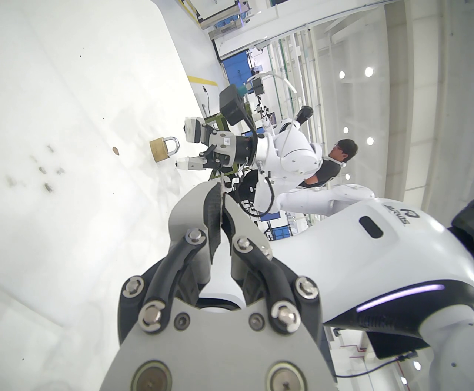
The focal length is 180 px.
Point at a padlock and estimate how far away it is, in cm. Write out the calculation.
Position in the image: (160, 152)
Edge pixels: (161, 137), (168, 157)
Size in pixels = sqrt((168 - 161)^2 + (157 - 137)^2) = 21 px
Real size ≈ 4.3 cm
Distance from the camera = focal length * real size / size in pixels = 180 * 4.3 / 21 = 36.9 cm
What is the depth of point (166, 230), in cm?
35.9
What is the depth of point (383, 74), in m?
3.439
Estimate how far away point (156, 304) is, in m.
0.062
